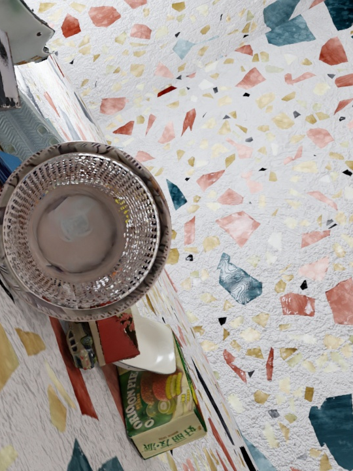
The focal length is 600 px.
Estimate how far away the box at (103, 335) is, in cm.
92.0
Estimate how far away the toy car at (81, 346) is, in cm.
84.9
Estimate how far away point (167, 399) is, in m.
0.99
